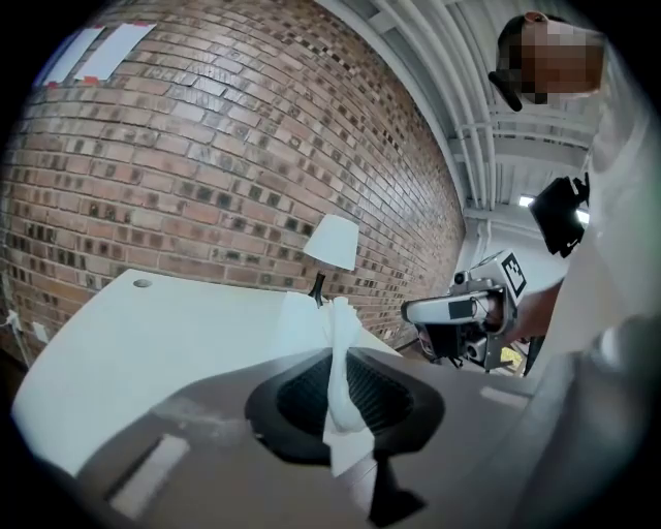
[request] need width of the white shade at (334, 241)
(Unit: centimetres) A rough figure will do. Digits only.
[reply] 17
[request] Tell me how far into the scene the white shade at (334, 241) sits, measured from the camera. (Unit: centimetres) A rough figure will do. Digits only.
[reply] 54
